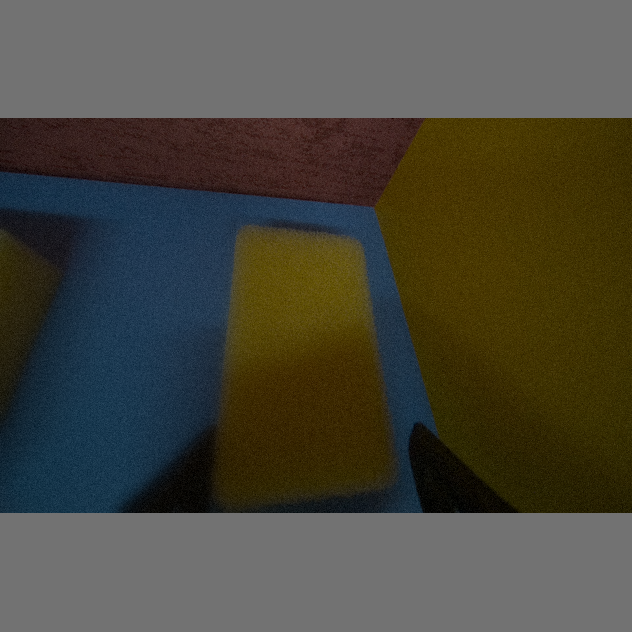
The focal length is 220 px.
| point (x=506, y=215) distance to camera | 8.8 cm |
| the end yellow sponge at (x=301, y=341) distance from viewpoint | 9.5 cm |
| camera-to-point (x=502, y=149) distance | 8.9 cm |
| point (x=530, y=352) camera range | 8.1 cm |
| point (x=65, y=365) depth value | 9.8 cm |
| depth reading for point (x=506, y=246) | 8.8 cm |
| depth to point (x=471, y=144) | 10.0 cm |
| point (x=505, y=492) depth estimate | 9.0 cm |
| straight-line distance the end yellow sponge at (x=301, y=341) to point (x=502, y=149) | 10.9 cm |
